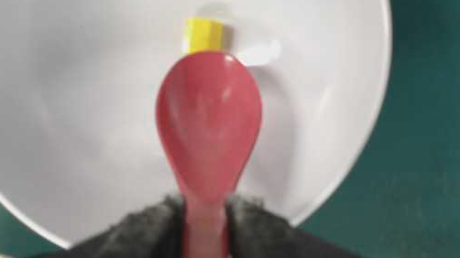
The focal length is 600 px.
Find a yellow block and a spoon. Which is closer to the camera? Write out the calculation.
Yellow block: at (209, 34), depth ≈ 22.4 cm
Spoon: at (209, 127), depth ≈ 18.4 cm
Depths: 18.4 < 22.4
Answer: spoon
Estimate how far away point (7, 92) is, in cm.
20.6
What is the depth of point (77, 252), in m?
0.10
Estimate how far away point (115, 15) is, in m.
0.23
